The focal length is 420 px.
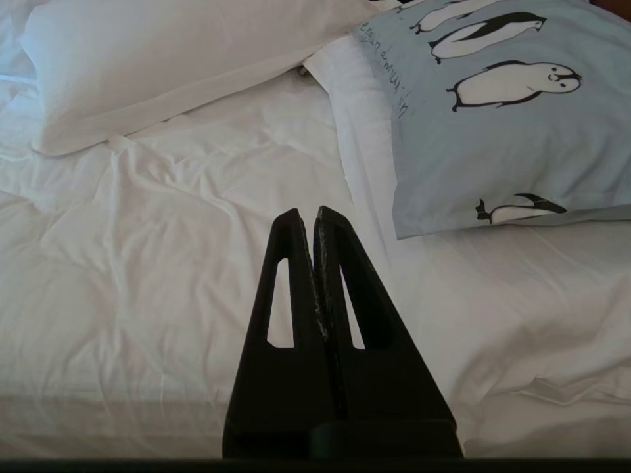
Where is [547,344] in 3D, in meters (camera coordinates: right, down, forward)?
(0.209, 0.098, 0.403)

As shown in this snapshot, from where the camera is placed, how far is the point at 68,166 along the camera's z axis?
2.235 ft

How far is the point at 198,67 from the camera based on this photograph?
800 mm

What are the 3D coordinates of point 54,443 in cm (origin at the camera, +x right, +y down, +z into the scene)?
(-29.7, 23.6, 45.8)

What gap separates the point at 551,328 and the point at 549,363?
3.5 centimetres

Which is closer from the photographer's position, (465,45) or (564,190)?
(564,190)

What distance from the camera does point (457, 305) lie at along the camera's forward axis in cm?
41.3

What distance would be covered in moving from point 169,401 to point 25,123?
2.187ft

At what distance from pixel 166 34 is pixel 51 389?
2.060 ft

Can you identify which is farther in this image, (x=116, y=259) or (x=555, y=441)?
(x=116, y=259)

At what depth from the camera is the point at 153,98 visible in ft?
2.545

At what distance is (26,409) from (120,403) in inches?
4.12

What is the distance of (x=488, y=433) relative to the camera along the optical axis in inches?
16.52

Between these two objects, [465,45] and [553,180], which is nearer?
[553,180]

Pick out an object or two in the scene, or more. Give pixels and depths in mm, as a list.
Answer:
- penguin pillow (523, 118): 418 mm

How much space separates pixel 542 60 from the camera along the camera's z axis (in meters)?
0.451

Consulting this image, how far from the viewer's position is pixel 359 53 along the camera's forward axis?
813 millimetres

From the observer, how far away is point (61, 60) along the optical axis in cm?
73.2
